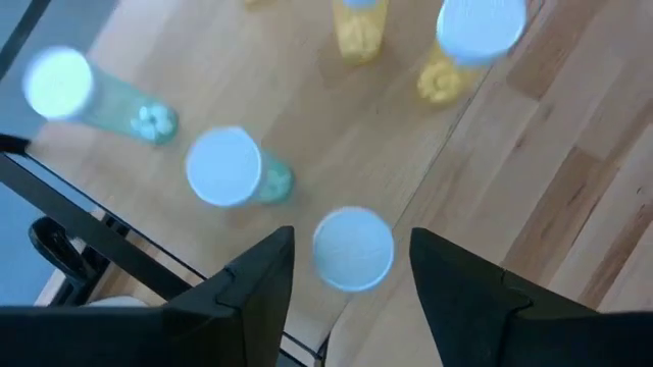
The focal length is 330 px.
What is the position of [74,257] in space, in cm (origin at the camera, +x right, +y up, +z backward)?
(-23.7, -6.7, -30.5)

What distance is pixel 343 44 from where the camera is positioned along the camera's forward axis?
0.160 m

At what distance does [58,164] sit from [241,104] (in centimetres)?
10.9

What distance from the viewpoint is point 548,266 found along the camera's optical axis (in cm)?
29.6

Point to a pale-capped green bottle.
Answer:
(351,248)

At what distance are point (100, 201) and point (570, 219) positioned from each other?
1.195 feet

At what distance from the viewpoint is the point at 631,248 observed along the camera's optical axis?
11.42 inches

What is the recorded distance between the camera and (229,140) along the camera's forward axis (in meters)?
0.110

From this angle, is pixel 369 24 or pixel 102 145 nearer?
pixel 369 24

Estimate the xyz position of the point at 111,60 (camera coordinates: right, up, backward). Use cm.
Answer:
(-12.2, 7.1, -18.4)

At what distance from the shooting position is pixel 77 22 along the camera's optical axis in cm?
128.2

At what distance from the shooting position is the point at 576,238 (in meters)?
0.295

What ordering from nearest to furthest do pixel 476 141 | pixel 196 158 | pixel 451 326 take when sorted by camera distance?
1. pixel 451 326
2. pixel 196 158
3. pixel 476 141

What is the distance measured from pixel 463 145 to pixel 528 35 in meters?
0.120

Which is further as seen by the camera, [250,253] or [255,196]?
[255,196]

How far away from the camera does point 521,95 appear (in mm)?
306

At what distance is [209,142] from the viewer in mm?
111

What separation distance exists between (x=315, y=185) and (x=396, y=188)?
41 millimetres
